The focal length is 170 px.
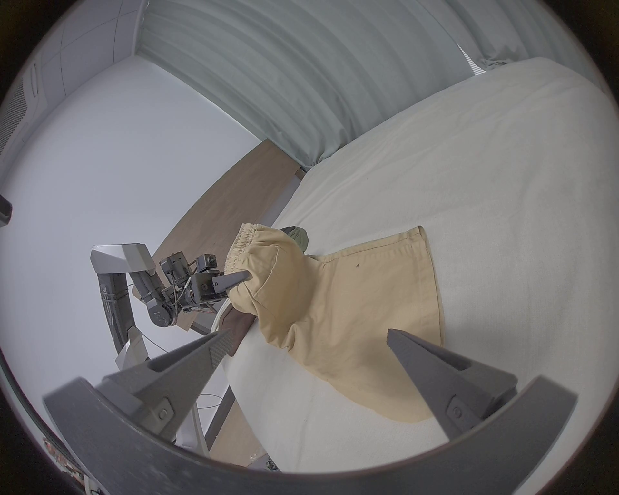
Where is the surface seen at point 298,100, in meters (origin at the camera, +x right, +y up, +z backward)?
(-0.070, 1.034, -0.928)

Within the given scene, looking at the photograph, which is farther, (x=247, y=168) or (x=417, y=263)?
(x=247, y=168)

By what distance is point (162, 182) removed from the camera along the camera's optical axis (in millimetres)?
816

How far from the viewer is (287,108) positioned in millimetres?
1003

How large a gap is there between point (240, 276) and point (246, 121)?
4.859 feet

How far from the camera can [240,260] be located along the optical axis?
0.918ft

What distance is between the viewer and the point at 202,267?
11.80 inches

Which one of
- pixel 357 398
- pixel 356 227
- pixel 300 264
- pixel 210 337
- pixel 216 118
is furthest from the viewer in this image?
pixel 216 118

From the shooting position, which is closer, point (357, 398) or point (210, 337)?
point (210, 337)

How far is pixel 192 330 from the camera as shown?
77.5 cm

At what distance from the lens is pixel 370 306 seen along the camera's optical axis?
0.819 ft

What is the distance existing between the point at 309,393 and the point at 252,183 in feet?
4.018

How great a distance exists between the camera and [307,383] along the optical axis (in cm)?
23.6

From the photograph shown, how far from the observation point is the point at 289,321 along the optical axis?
312 mm

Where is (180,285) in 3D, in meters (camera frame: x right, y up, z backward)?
(-0.265, -0.076, -0.288)

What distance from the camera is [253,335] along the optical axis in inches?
17.73

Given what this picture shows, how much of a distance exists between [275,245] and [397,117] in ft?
3.326

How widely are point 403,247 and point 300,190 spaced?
38.47 inches

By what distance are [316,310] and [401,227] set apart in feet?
0.767

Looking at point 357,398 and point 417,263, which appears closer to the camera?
point 357,398

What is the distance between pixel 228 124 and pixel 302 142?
0.669m

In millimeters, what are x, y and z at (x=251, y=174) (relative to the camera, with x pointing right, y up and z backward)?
(-417, 544, -1138)

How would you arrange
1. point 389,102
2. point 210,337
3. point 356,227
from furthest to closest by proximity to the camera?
point 389,102 → point 356,227 → point 210,337
